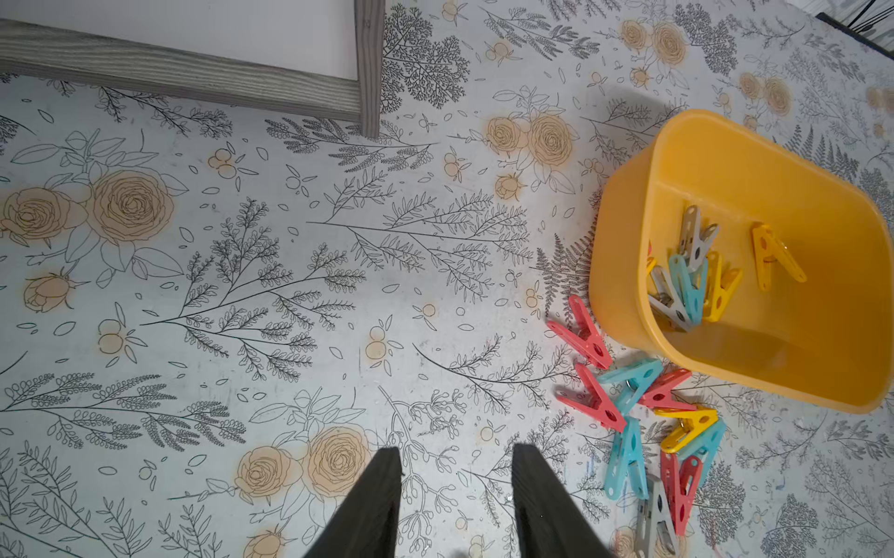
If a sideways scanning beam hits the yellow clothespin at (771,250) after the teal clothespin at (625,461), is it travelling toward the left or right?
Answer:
right
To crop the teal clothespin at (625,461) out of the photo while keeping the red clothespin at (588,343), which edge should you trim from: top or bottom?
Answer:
bottom
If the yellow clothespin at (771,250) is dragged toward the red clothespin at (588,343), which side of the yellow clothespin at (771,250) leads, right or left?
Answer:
left
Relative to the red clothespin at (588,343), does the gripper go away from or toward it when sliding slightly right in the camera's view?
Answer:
toward
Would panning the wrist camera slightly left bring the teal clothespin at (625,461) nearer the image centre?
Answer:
no
